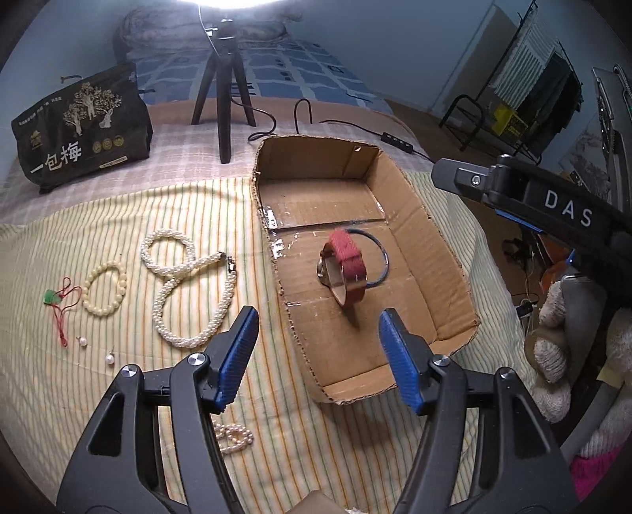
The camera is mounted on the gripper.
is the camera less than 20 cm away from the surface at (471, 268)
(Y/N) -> N.
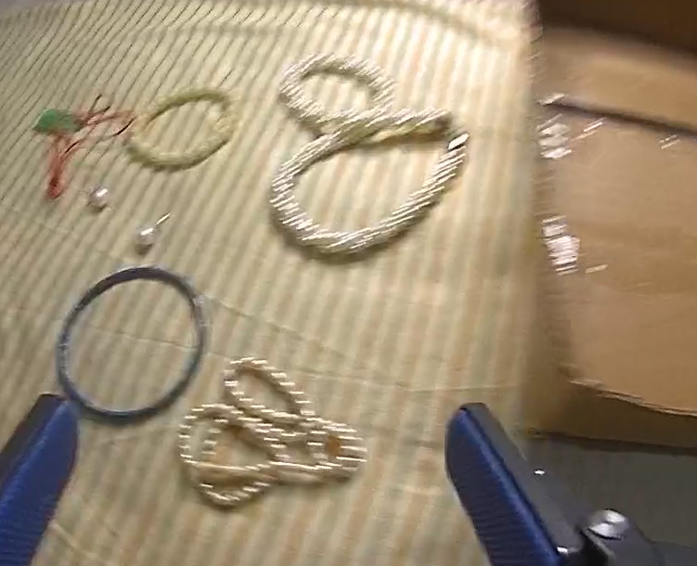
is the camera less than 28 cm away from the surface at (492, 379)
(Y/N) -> Y.
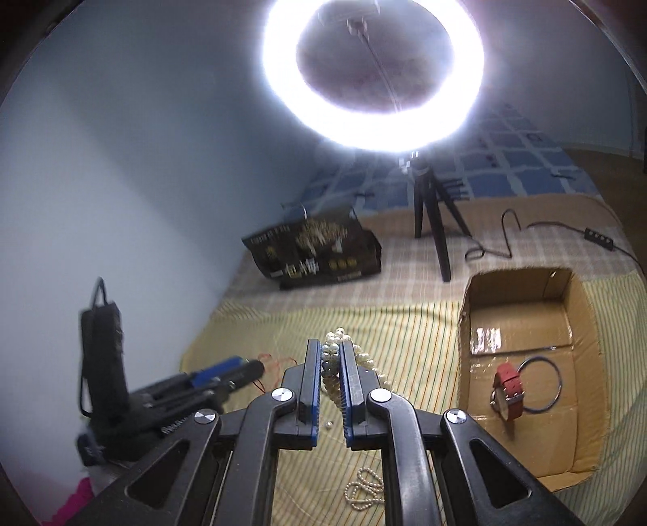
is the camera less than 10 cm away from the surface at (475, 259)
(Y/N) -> N.
